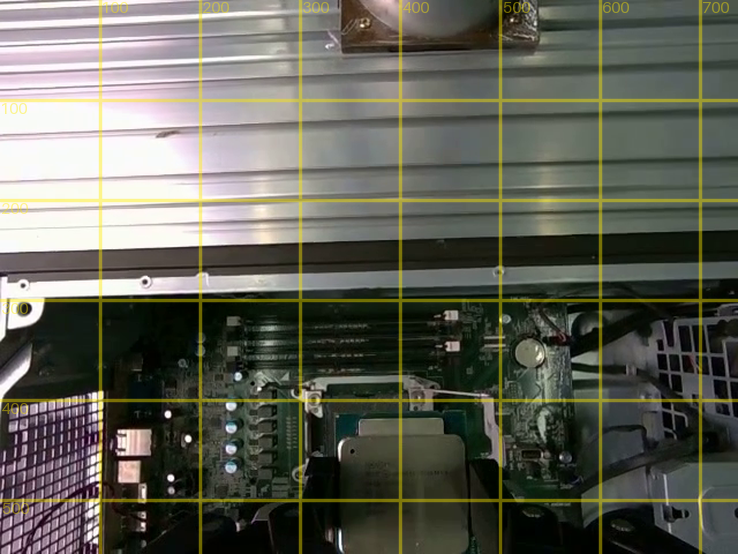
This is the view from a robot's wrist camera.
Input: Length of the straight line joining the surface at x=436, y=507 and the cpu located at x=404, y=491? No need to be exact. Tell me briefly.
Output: Best guess: 12 millimeters.
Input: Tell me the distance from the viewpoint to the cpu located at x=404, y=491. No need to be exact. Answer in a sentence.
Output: It's 149 millimeters away.
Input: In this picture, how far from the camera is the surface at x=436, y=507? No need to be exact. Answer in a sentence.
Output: That's 149 millimeters.
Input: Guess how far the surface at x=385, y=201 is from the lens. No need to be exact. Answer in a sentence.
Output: It's roughly 362 millimeters from the lens.
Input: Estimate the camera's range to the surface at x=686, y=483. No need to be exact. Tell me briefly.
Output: Around 226 millimeters.
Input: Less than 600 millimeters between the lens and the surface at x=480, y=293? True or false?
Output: true
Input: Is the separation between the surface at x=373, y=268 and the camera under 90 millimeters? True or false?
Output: false
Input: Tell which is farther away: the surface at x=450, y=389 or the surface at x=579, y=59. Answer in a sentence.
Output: The more distant is the surface at x=579, y=59.
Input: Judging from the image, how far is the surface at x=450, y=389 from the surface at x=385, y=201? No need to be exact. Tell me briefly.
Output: About 152 millimeters.
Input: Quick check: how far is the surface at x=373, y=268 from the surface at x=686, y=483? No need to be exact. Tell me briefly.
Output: Estimated: 196 millimeters.
